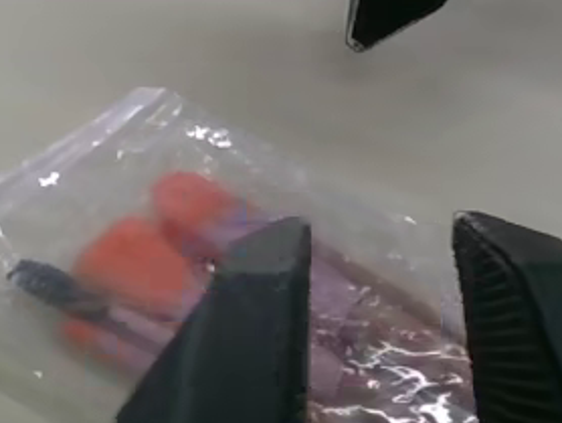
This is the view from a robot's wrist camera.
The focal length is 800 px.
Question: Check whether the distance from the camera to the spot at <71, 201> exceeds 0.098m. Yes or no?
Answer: Yes.

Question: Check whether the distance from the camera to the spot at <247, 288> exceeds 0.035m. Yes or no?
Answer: Yes.

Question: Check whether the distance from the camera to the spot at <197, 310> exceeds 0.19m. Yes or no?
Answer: No.

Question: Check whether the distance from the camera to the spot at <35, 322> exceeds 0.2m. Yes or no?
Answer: No.

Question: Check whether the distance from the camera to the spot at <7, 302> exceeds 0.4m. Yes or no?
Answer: No.

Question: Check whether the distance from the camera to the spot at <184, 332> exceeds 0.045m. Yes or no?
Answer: Yes.

